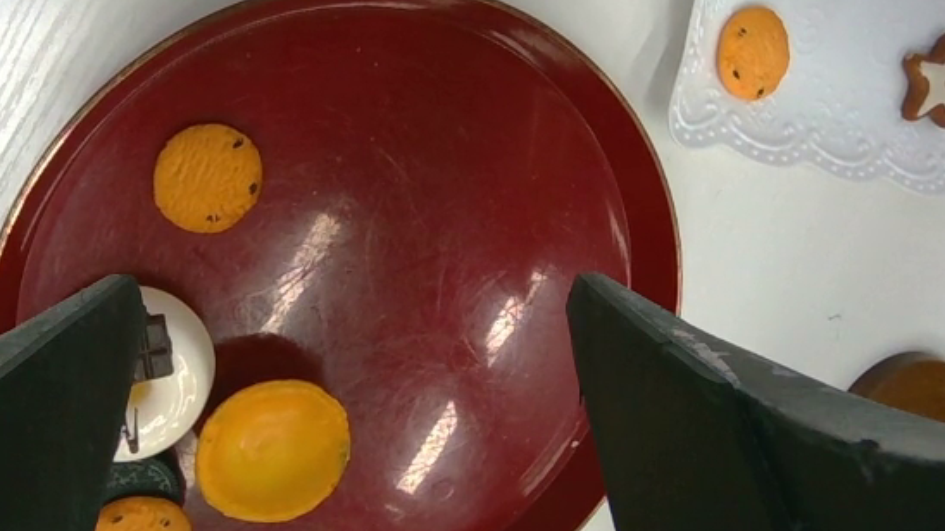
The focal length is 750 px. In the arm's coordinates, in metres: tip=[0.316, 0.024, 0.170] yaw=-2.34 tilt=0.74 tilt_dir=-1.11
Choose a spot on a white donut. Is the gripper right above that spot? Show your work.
White donut: at (185, 371)
Where the gripper would land: (247, 170)
Gap right in the picture ≈ -0.029 m
Gap up in the picture ≈ -0.072 m
Picture right, in the arm's axes = (cos(yaw), sin(yaw)) = (cos(-2.34), sin(-2.34)) = (-0.696, -0.718)
Picture up, in the arm's axes = (-sin(yaw), cos(yaw)) = (0.718, -0.696)
Move = gap right × picture right + gap up × picture up = -0.029 × (-0.696, -0.718) + (-0.072) × (0.718, -0.696) = (-0.032, 0.071) m
Target = tip + move = (0.316, 0.024) + (-0.032, 0.071) = (0.284, 0.095) m
Distance to move = √((-0.032)² + 0.071²) = 0.078 m
Lined up (within 0.02 m)? 0.078 ≥ 0.02, so no
